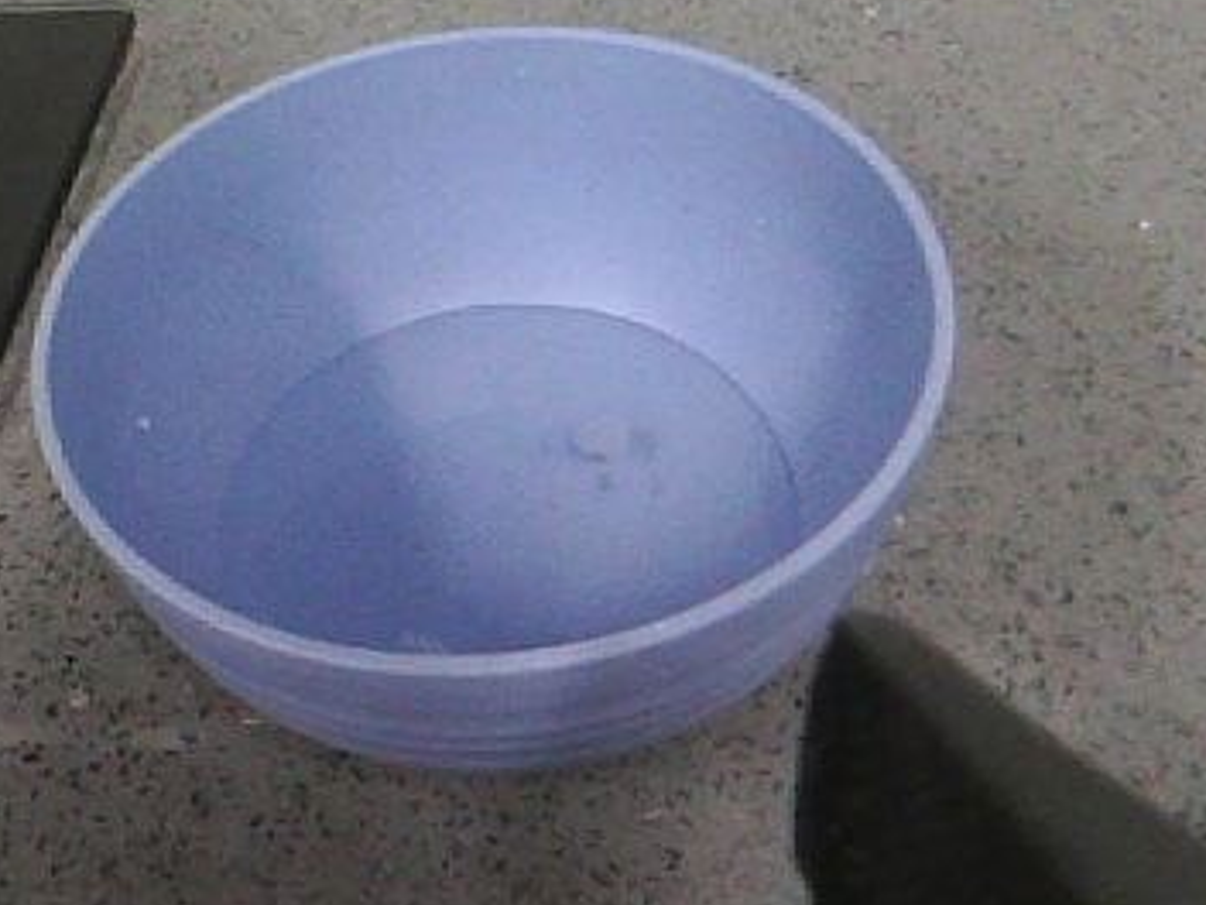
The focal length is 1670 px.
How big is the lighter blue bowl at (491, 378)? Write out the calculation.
Real span ≈ 13.8 cm
Edge pixels: (35, 399), (940, 399)
Span in the image = 940 - 35 = 905 px
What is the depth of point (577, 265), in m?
0.342
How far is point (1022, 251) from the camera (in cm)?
36.9
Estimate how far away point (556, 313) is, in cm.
34.6
